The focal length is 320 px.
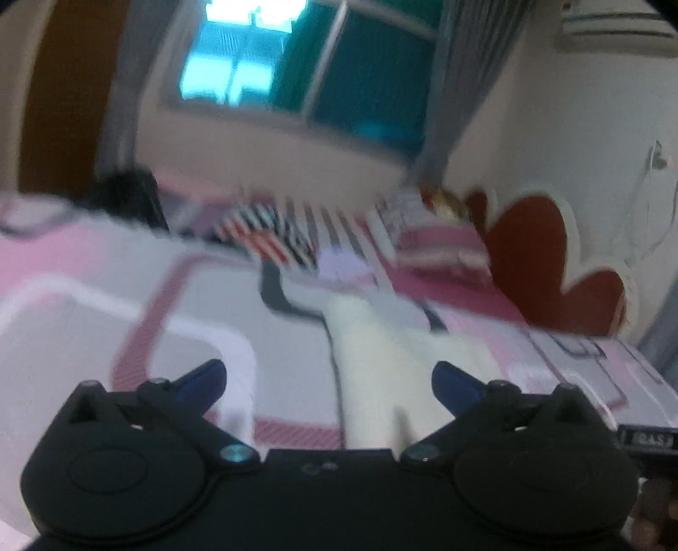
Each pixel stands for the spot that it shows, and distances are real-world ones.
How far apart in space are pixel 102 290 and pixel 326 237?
47.67 inches

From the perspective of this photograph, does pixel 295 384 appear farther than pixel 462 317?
No

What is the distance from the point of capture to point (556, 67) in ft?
3.780

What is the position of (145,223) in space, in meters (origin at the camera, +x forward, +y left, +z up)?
(0.668, 0.462, 0.157)

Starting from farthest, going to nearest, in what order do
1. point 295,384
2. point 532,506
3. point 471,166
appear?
point 471,166 > point 295,384 > point 532,506

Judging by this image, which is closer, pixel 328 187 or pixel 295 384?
pixel 295 384

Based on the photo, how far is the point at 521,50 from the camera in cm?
142.1

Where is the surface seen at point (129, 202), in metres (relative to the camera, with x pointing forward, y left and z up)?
(0.634, 0.495, 0.206)

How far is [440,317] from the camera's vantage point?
0.429 metres

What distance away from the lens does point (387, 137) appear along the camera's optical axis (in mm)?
1776

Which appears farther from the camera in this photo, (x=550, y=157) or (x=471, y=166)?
(x=471, y=166)

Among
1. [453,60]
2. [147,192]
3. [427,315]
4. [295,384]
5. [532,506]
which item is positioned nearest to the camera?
[532,506]

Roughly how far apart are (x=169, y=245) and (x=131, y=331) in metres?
0.176

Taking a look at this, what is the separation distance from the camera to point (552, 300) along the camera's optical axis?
1128 millimetres

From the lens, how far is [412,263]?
133.5 centimetres

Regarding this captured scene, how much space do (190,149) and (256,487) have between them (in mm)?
1891

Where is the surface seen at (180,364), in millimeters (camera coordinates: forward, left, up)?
(209, 112, -58)

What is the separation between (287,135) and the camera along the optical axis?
5.386 feet

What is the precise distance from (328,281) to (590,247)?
4.157 ft

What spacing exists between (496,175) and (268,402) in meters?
1.995

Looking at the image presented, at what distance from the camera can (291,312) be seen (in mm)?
322

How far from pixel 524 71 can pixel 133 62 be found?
2.405m

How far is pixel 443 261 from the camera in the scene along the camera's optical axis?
1309mm
